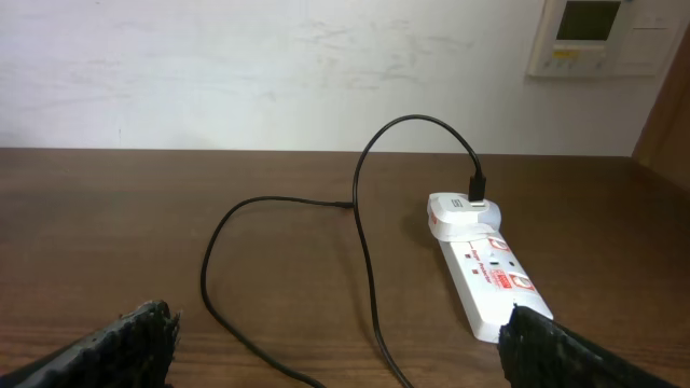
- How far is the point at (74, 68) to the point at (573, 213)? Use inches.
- 30.7 in
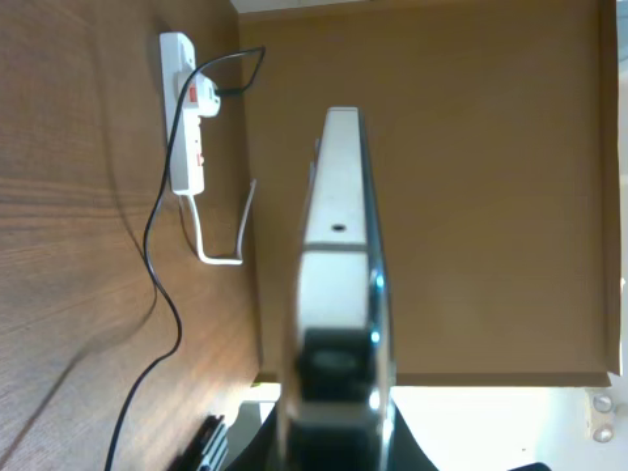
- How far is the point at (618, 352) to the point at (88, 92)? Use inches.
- 39.9 in
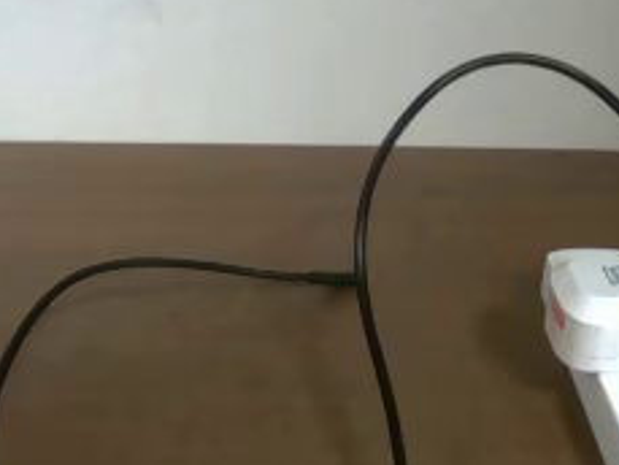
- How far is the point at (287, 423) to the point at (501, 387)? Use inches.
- 3.9 in
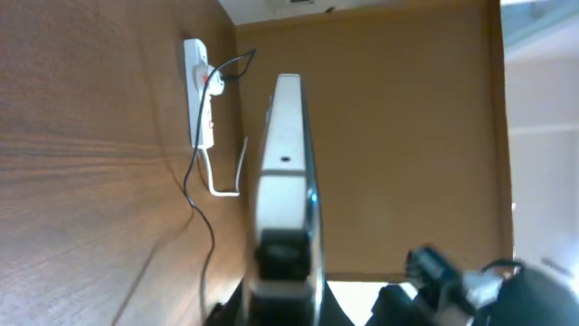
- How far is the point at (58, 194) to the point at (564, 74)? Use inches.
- 103.8 in
